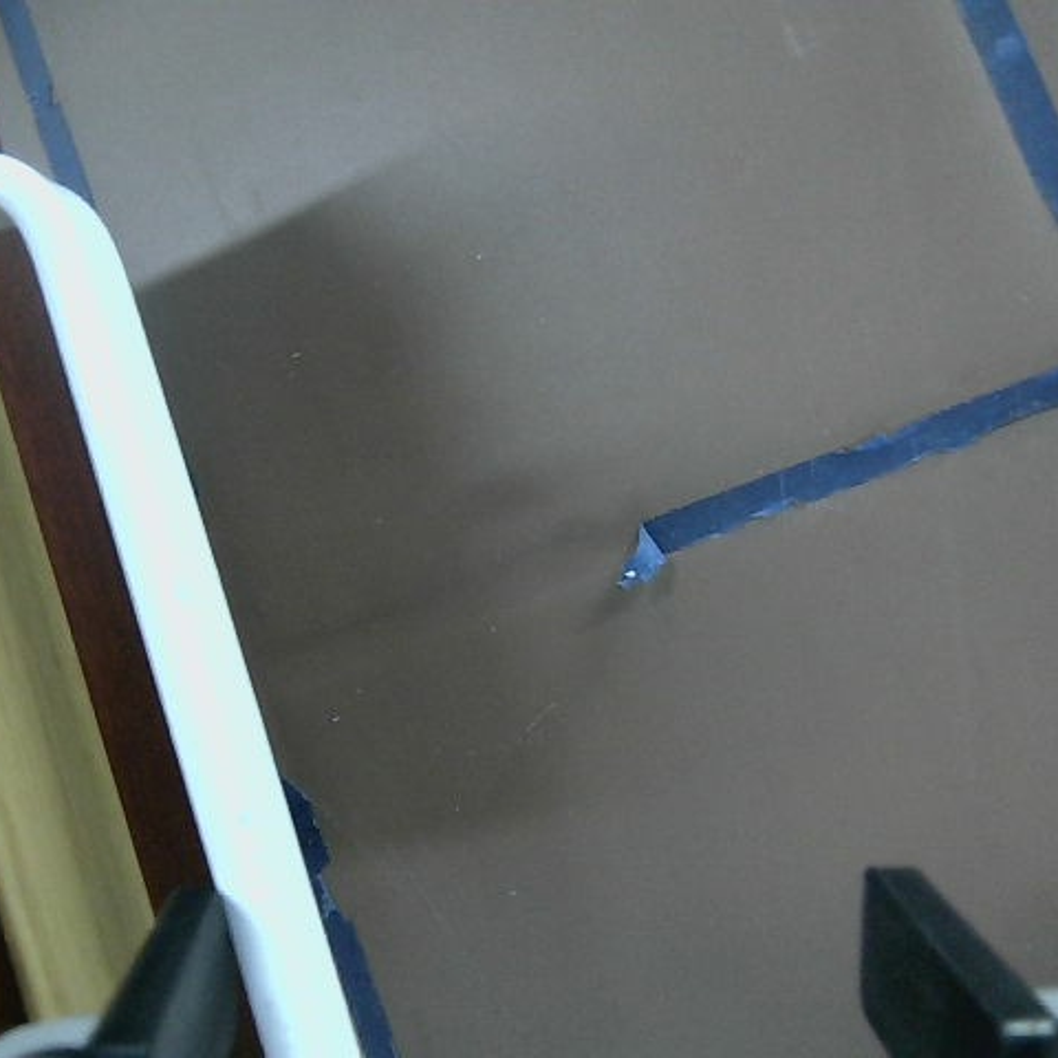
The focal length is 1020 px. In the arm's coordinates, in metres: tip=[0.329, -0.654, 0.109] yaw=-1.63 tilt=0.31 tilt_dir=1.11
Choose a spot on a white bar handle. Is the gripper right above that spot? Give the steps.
White bar handle: at (135, 554)
Going straight down, the gripper lands at: (632, 766)
Error right in the picture ≈ -0.049 m
Error up in the picture ≈ 0.056 m
Picture right, in the arm's axes = (cos(yaw), sin(yaw)) = (cos(-1.63), sin(-1.63)) = (-0.059, -0.998)
Picture up, in the arm's axes = (-sin(yaw), cos(yaw)) = (0.998, -0.059)
Move = error right × picture right + error up × picture up = -0.049 × (-0.059, -0.998) + 0.056 × (0.998, -0.059) = (0.059, 0.046) m
Target = tip + move = (0.329, -0.654) + (0.059, 0.046) = (0.388, -0.608) m
Distance to move = √(0.059² + 0.046²) = 0.075 m
Lined up (within 0.02 m)? 0.075 ≥ 0.02, so no
